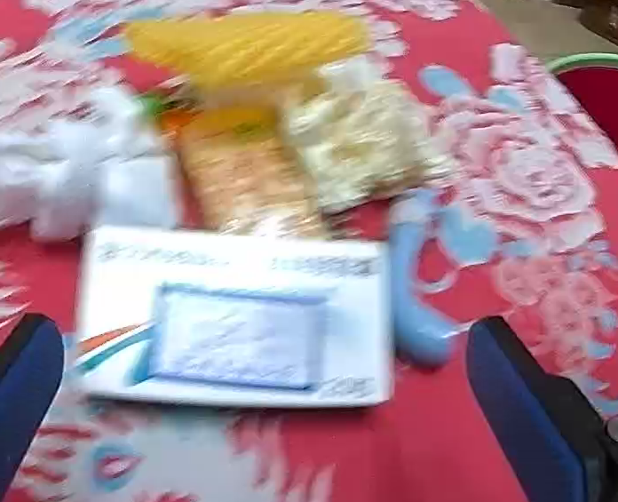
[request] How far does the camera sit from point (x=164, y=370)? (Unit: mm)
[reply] 143 mm
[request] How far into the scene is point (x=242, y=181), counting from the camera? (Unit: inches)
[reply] 7.6 in
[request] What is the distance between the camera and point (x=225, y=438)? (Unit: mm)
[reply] 155 mm
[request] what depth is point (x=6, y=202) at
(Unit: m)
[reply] 0.156 m
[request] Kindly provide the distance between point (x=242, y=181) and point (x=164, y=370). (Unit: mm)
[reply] 78 mm
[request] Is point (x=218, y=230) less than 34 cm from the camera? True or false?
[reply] true
